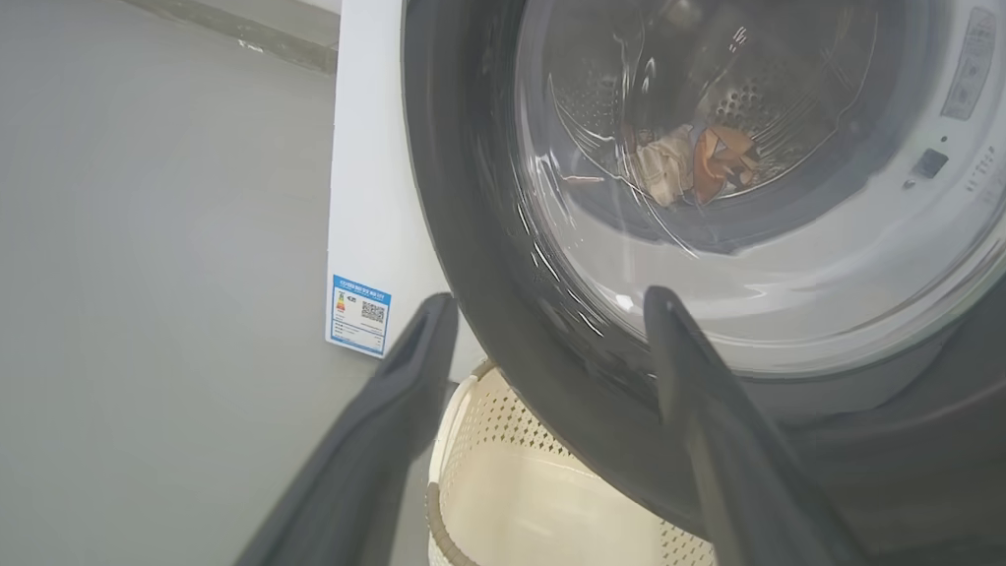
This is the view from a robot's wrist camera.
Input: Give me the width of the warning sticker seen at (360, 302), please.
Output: 6.7 centimeters.
